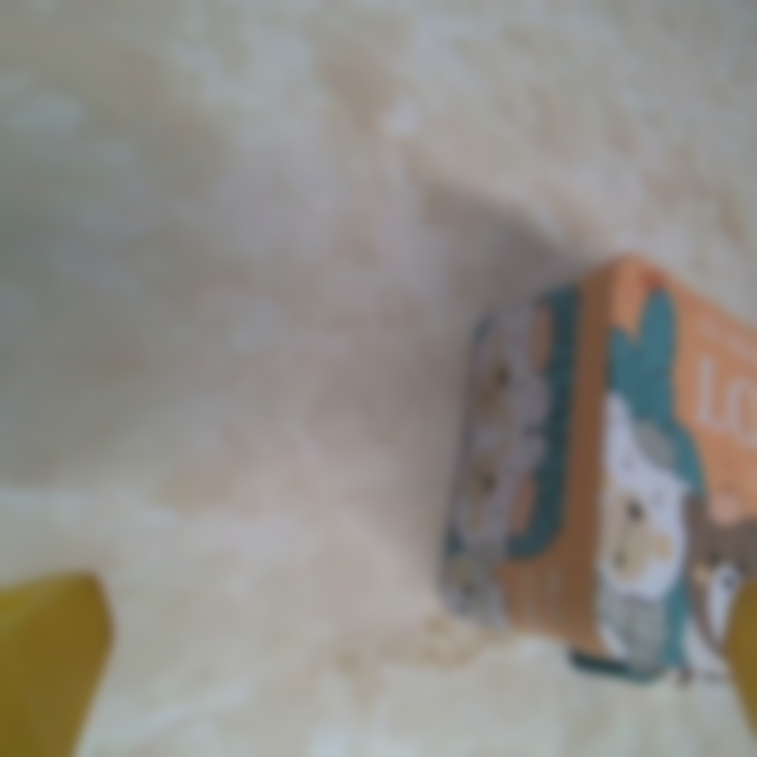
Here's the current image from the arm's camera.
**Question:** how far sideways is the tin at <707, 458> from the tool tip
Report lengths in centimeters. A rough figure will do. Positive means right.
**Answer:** +10

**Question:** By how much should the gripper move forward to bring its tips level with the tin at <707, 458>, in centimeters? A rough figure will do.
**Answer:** 11

